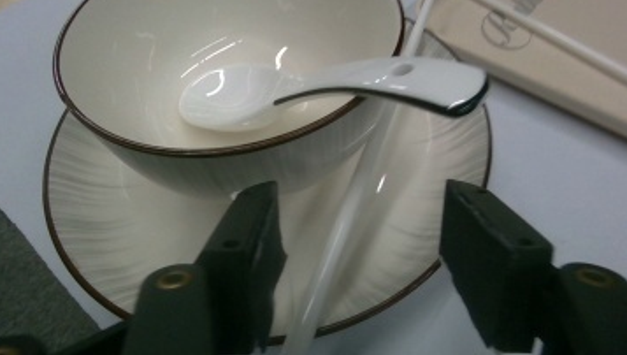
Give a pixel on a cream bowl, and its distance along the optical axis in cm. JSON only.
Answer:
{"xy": [129, 72], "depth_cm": 15.0}

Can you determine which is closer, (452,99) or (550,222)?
(452,99)

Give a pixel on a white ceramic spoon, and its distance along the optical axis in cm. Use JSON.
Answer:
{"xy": [320, 81], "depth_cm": 11.7}

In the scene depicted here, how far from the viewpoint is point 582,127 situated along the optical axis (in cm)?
18.8

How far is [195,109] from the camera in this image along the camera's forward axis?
16.6cm

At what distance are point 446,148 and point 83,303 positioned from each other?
0.533ft

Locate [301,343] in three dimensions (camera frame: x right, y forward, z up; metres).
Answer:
(-0.004, 0.126, -0.055)

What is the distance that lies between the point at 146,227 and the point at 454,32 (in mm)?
201

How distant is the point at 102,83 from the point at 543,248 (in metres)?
0.143

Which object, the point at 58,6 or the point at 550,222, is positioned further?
the point at 58,6

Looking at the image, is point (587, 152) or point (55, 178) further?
point (587, 152)

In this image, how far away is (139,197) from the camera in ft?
0.560

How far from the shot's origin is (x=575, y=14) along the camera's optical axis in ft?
0.765

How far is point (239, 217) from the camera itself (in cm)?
8.2

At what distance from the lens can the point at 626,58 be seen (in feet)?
0.692

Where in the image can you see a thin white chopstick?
(343, 239)

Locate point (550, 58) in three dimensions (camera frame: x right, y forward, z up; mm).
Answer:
(135, 214, 68)

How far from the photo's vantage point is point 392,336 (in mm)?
139

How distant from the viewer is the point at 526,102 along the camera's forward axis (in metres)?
0.199

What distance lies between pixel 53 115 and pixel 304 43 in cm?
14.5
